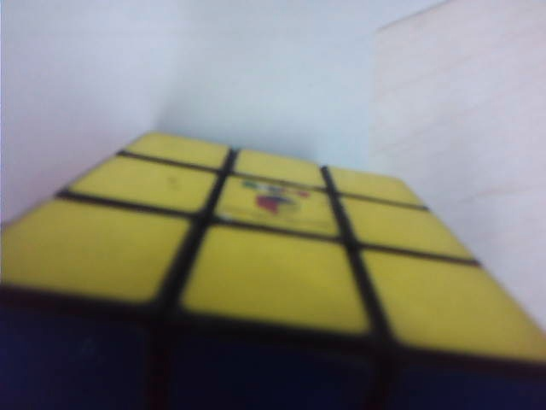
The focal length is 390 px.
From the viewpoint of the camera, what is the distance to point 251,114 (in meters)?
0.094

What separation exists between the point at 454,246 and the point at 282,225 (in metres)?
0.031

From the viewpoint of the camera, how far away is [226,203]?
6.4 cm

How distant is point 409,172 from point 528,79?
44 millimetres

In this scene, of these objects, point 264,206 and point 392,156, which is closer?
point 264,206

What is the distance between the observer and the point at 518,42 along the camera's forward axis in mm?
109

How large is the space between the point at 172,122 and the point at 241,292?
0.058 m

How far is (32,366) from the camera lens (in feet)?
0.124

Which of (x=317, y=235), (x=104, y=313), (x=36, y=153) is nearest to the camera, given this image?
(x=104, y=313)

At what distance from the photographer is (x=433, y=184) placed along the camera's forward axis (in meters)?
0.117

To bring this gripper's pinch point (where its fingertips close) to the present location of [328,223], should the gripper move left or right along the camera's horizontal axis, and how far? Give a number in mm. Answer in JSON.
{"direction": "right", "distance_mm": 17}

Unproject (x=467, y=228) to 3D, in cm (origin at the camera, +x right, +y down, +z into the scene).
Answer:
(6.1, 0.7, 12.7)

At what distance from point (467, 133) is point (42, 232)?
0.110 m

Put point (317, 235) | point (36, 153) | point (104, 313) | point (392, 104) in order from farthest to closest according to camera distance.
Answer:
point (392, 104)
point (36, 153)
point (317, 235)
point (104, 313)

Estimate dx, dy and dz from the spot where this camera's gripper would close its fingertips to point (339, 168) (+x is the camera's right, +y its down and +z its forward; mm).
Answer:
(24, -47, 4)

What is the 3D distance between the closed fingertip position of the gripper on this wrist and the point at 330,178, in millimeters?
49

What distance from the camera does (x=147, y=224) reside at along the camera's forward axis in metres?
0.052

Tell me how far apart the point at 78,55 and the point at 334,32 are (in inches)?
2.24

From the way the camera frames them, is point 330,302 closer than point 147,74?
Yes

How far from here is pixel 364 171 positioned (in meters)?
0.108

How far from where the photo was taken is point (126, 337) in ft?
0.122

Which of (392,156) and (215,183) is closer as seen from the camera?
(215,183)

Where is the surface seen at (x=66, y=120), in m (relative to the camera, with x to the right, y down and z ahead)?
(-0.045, -0.018, 0.083)

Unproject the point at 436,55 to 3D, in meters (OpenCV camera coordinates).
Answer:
(0.041, -0.040, 0.103)

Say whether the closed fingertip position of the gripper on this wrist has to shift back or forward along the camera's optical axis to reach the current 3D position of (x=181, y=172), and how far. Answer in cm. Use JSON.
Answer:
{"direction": "back", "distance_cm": 2.3}

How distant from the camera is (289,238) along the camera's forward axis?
0.057 metres

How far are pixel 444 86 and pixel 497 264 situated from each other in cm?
7.0
